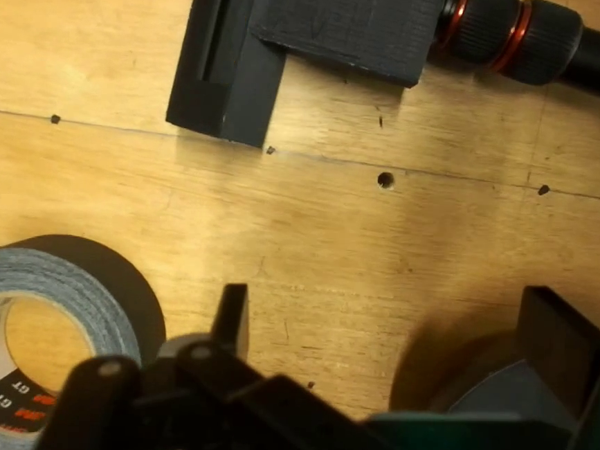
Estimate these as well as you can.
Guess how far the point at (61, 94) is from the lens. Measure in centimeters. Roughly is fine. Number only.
30

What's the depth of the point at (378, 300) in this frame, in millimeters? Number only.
309

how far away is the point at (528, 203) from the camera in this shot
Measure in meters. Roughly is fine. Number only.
0.30

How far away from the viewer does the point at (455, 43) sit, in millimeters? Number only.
248

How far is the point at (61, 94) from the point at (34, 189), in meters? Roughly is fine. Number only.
0.06

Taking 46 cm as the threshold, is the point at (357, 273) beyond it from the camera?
no

